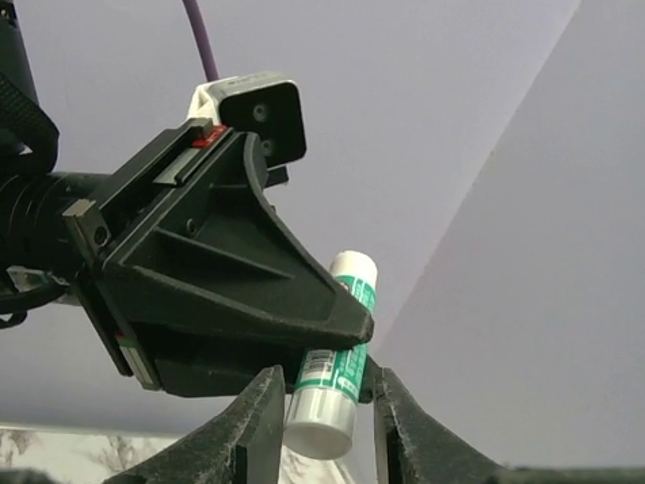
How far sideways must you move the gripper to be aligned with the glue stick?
0.3cm left
